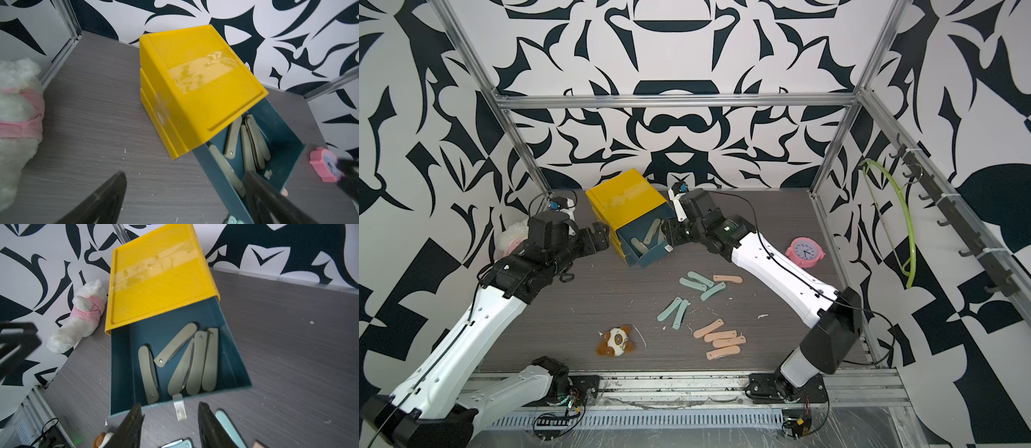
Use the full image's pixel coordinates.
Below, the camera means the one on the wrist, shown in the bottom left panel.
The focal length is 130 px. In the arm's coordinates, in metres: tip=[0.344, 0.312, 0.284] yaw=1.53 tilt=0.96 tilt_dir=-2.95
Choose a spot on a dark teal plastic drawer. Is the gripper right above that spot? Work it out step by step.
Dark teal plastic drawer: at (124, 359)
Where the gripper would land: (207, 405)
Offset right in the picture ≈ -0.122 m
Offset up in the picture ≈ 0.069 m
Picture right, in the arm's axes = (cos(yaw), sin(yaw)) = (cos(1.53), sin(1.53)) = (0.041, 0.999)
Picture up, in the arm's axes = (-sin(yaw), cos(yaw)) = (-0.999, 0.041)
Move = offset right × picture right + offset up × picture up = -0.122 × (0.041, 0.999) + 0.069 × (-0.999, 0.041) = (-0.074, -0.119) m
New position = tip + move = (0.344, 0.312) + (-0.074, -0.119) = (0.270, 0.193) m
Distance to move = √((-0.074)² + (-0.119)²) = 0.140 m
Lined up (within 0.02 m)? 0.140 ≥ 0.02, so no
